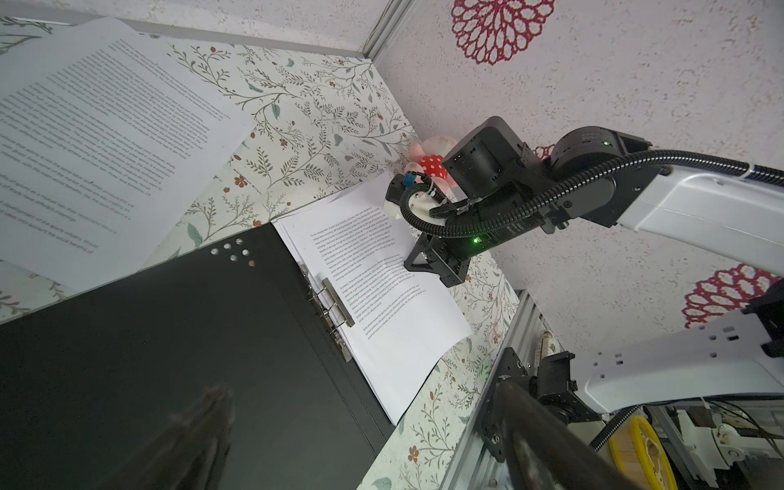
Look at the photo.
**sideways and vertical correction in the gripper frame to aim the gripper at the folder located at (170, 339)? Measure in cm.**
Left by 18.8 centimetres and down by 10.7 centimetres.

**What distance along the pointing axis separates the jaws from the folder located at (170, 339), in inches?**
About 5.4 inches.

